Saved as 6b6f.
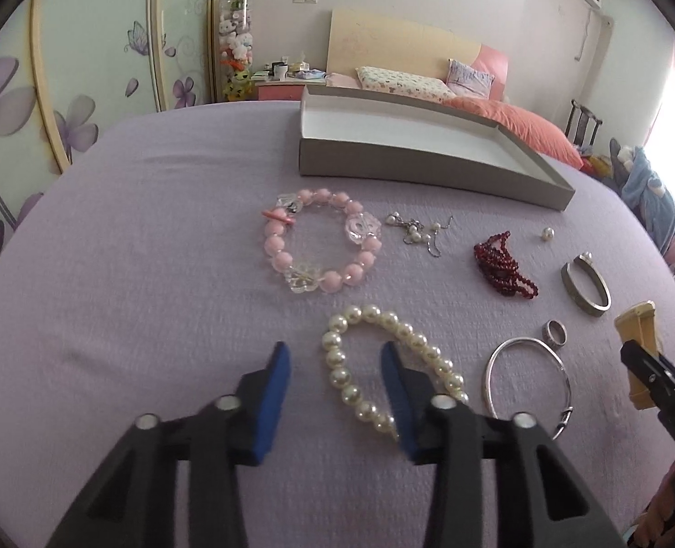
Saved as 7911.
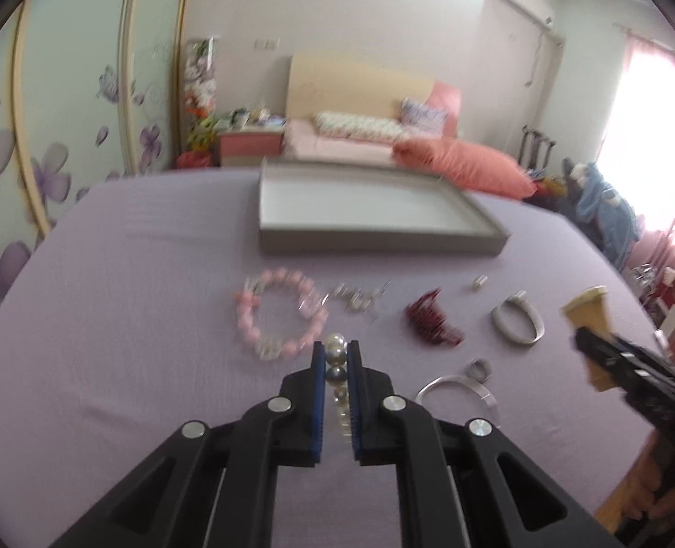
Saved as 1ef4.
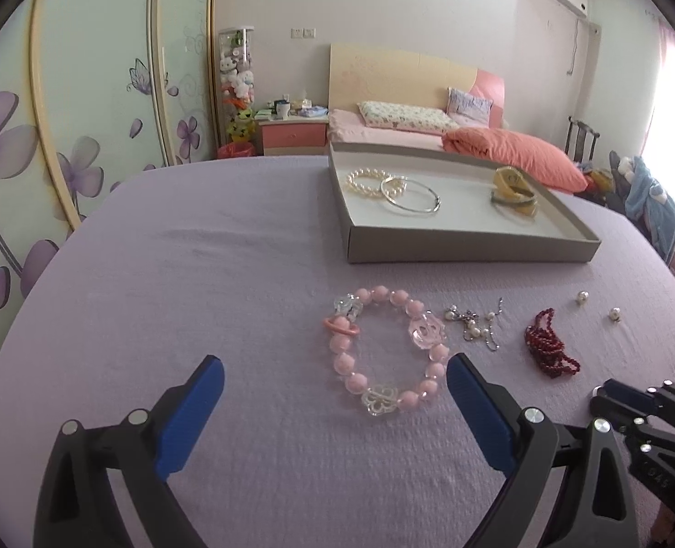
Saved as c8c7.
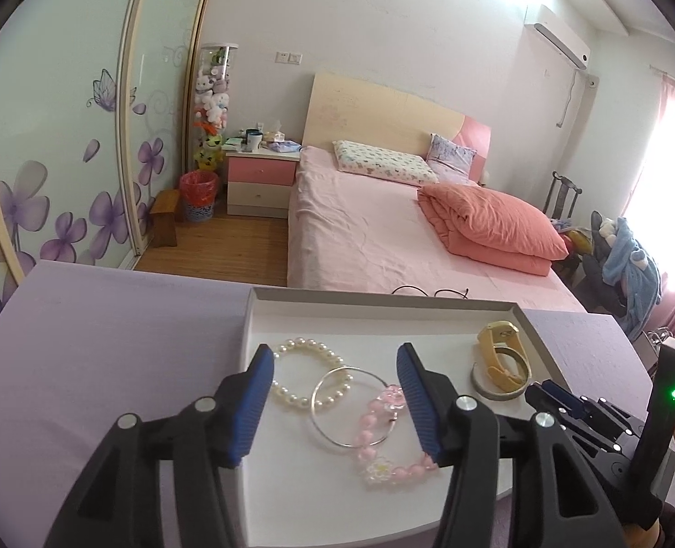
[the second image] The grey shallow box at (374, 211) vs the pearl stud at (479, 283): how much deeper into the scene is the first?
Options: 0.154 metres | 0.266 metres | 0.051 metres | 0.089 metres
0.089 metres
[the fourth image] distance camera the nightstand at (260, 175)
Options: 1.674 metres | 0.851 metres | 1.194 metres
1.674 metres
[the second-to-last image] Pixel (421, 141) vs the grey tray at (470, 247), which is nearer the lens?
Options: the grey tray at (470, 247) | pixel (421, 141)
the grey tray at (470, 247)
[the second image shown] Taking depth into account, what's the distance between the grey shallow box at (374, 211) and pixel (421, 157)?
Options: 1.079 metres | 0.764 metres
1.079 metres
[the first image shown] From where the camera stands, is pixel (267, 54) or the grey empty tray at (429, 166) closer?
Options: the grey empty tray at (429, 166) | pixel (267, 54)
the grey empty tray at (429, 166)
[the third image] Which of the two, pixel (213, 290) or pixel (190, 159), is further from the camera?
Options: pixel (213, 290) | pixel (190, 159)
pixel (190, 159)
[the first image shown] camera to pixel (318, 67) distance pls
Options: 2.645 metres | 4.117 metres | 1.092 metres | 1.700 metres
1.700 metres
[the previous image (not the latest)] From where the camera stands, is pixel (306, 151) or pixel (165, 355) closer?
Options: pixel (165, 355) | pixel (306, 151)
pixel (165, 355)
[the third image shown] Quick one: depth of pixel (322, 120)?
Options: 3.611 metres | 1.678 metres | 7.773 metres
1.678 metres
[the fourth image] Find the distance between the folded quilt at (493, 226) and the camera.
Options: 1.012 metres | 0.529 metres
1.012 metres
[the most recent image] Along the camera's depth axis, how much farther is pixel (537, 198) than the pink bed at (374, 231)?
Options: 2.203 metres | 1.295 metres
1.295 metres
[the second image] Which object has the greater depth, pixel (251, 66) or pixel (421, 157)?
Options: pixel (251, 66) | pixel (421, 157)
pixel (251, 66)
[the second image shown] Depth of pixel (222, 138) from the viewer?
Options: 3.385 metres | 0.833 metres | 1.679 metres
1.679 metres
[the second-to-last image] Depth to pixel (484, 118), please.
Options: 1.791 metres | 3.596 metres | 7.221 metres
1.791 metres
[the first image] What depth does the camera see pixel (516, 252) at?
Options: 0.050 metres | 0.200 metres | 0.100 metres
0.200 metres
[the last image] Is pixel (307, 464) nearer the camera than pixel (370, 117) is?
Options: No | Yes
Yes
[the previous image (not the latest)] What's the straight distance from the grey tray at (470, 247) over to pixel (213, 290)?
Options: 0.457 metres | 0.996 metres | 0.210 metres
0.210 metres
